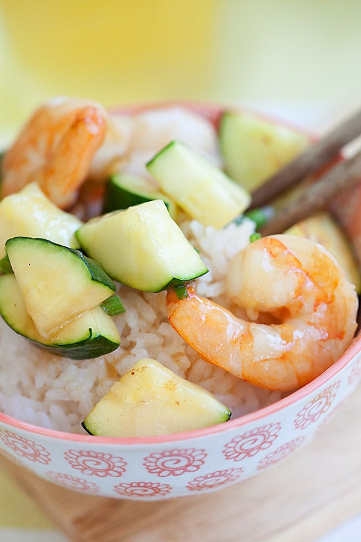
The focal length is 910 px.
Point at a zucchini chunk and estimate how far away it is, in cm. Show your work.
Pixel: (153, 405)
Edges: (92, 408), (222, 403)
Span in the image = √((222 - 92)² + (408 - 403)²) = 130 px
Actual span ≈ 3.3 cm
Depth = focal length · actual span / span in the image = 910 · 3.3 / 130 = 23.1 cm
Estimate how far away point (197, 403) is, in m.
0.230
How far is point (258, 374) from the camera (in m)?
0.238
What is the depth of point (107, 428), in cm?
23.0
